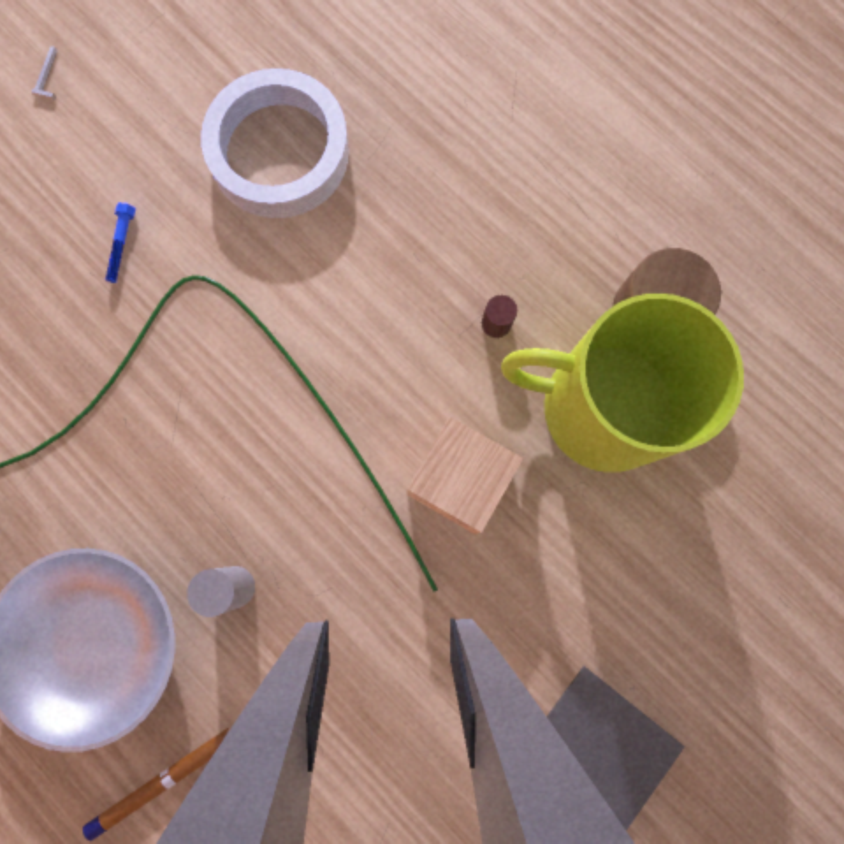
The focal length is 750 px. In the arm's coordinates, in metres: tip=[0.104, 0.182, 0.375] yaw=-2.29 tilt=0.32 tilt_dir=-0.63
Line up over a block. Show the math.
Block: pixel (463, 475)
Spot straight below the gripper: (403, 574)
Offset right in the image ≈ 0.037 m
Offset up in the image ≈ 0.059 m
Image right, in the arm's axes = (cos(yaw), sin(yaw)) = (cos(-2.29), sin(-2.29)) = (-0.659, -0.752)
Image up, in the arm's axes = (-sin(yaw), cos(yaw)) = (0.752, -0.659)
Move = offset right × image right + offset up × image up = 0.037 × (-0.659, -0.752) + 0.059 × (0.752, -0.659) = (0.020, -0.067) m
Goal = tip + move = (0.104, 0.182) + (0.020, -0.067) = (0.124, 0.115) m
Length of the move = √(0.020² + (-0.067)²) = 0.070 m
Lined up already (within 0.02 m)? 0.070 ≥ 0.02, so no
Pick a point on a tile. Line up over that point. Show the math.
Tile: pixel (614, 742)
Spot straight below the gripper: (403, 574)
Offset right in the image ≈ 0.129 m
Offset up in the image ≈ -0.105 m
Image right, in the arm's axes = (cos(yaw), sin(yaw)) = (cos(-2.29), sin(-2.29)) = (-0.659, -0.752)
Image up, in the arm's axes = (-sin(yaw), cos(yaw)) = (0.752, -0.659)
Move = offset right × image right + offset up × image up = 0.129 × (-0.659, -0.752) + (-0.105) × (0.752, -0.659) = (-0.164, -0.028) m
Goal = tip + move = (0.104, 0.182) + (-0.164, -0.028) = (-0.060, 0.154) m
Length of the move = √((-0.164)² + (-0.028)²) = 0.166 m
Lined up already (within 0.02 m)? 0.166 ≥ 0.02, so no
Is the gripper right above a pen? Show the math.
Pen: pixel (153, 788)
Spot straight below the gripper: (403, 574)
Offset right in the image ≈ -0.156 m
Offset up in the image ≈ -0.126 m
Image right, in the arm's axes = (cos(yaw), sin(yaw)) = (cos(-2.29), sin(-2.29)) = (-0.659, -0.752)
Image up, in the arm's axes = (-sin(yaw), cos(yaw)) = (0.752, -0.659)
Move = offset right × image right + offset up × image up = -0.156 × (-0.659, -0.752) + (-0.126) × (0.752, -0.659) = (0.008, 0.200) m
Goal = tip + move = (0.104, 0.182) + (0.008, 0.200) = (0.112, 0.382) m
Length of the move = √(0.008² + 0.200²) = 0.200 m
Lined up (within 0.02 m)? 0.200 ≥ 0.02, so no
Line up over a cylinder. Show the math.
Cylinder: pixel (220, 589)
Spot straight below the gripper: (403, 574)
Offset right in the image ≈ -0.105 m
Offset up in the image ≈ -0.005 m
Image right, in the arm's axes = (cos(yaw), sin(yaw)) = (cos(-2.29), sin(-2.29)) = (-0.659, -0.752)
Image up, in the arm's axes = (-sin(yaw), cos(yaw)) = (0.752, -0.659)
Move = offset right × image right + offset up × image up = -0.105 × (-0.659, -0.752) + (-0.005) × (0.752, -0.659) = (0.065, 0.082) m
Goal = tip + move = (0.104, 0.182) + (0.065, 0.082) = (0.169, 0.264) m
Length of the move = √(0.065² + 0.082²) = 0.105 m
Lined up already (within 0.02 m)? 0.105 ≥ 0.02, so no
